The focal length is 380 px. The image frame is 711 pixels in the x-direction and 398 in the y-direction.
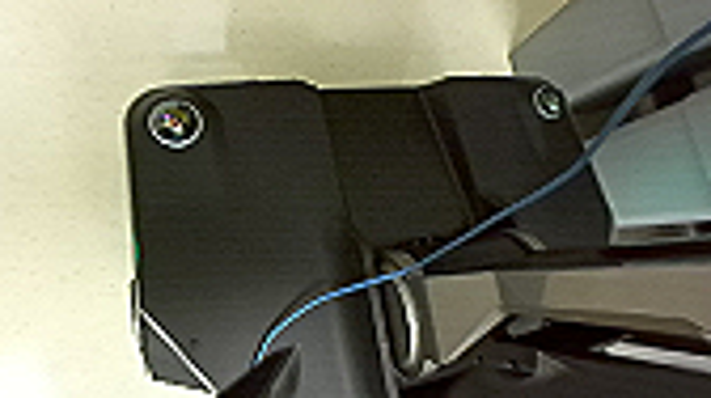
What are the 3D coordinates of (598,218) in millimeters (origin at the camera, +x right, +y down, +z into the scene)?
(369, 29, 581)

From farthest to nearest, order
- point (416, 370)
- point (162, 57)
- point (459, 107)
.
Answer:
point (162, 57), point (459, 107), point (416, 370)

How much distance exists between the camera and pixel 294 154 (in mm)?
454

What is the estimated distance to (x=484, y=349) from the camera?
1.015 ft

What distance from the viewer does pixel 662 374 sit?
20.2cm

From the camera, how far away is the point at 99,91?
0.672 meters

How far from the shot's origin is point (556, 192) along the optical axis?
1.846 ft

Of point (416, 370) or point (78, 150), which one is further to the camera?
point (78, 150)

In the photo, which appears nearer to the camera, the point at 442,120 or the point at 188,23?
the point at 442,120

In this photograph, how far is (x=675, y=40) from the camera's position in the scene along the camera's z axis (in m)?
0.664

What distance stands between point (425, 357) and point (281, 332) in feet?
0.473

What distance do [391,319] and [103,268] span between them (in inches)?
19.82

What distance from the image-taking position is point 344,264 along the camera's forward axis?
420 millimetres

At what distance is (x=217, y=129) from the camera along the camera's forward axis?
439mm

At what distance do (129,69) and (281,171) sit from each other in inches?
17.91

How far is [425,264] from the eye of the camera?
14.35 inches

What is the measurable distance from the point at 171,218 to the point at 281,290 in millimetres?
138

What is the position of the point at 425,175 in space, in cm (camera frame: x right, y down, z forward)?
(9.8, -3.2, 53.6)

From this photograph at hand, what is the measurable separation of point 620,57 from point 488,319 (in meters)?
0.716

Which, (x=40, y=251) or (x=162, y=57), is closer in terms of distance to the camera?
(x=40, y=251)

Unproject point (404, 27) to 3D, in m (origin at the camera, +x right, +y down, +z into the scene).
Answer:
(0.117, -0.408, 0.912)

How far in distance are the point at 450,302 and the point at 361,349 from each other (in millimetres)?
118

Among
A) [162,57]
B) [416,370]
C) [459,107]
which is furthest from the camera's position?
[162,57]
